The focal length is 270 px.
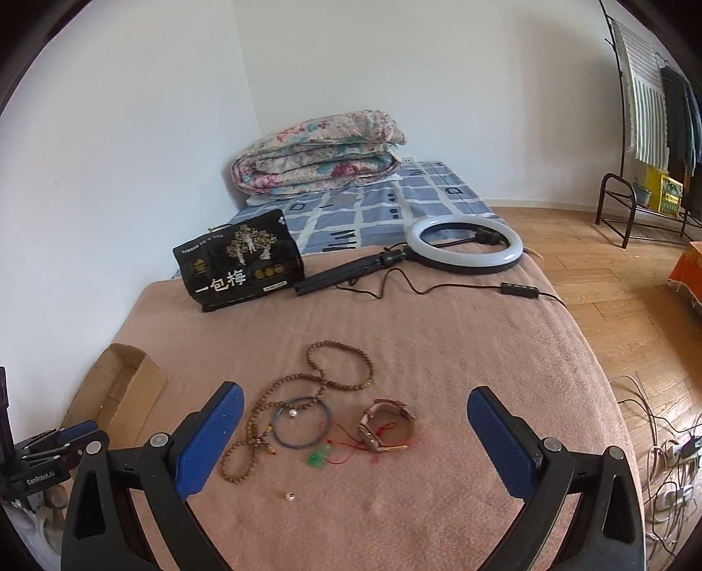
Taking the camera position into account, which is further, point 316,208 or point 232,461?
point 316,208

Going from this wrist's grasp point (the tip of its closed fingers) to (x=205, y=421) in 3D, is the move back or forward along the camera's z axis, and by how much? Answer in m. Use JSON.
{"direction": "back", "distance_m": 0.053}

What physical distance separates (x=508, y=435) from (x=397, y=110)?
160.4 centimetres

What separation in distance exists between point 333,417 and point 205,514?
199 millimetres

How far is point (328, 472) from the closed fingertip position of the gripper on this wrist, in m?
0.173

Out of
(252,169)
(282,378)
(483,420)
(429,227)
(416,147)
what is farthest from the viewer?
(416,147)

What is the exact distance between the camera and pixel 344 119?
2.905 feet

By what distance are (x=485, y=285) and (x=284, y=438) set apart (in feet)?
1.257

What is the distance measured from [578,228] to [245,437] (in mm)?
1858

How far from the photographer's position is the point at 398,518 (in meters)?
0.189

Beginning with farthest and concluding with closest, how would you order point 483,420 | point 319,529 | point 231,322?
point 231,322
point 319,529
point 483,420

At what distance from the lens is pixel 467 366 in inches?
12.07

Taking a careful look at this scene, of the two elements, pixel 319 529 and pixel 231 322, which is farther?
pixel 231 322

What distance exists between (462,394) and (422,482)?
0.366ft

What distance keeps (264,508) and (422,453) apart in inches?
6.84

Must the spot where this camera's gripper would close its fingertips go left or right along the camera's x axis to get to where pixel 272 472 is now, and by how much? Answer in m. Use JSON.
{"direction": "left", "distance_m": 0.087}

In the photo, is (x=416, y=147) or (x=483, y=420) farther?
(x=416, y=147)

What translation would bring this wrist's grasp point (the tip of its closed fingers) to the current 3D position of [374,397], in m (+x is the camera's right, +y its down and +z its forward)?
(0.024, 0.070, 0.171)

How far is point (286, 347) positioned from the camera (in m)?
0.390

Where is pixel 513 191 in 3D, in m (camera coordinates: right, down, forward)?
(1.031, -0.730, 1.398)

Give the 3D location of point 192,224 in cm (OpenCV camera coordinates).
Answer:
(-59.5, -30.1, 84.5)

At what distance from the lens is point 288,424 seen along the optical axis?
11.35 inches

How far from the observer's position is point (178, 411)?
31.6 cm

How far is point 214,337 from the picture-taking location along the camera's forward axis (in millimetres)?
436

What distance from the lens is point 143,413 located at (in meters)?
0.302

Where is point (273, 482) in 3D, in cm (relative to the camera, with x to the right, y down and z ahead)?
(-8.4, 18.7, 23.2)

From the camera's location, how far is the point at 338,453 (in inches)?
9.92
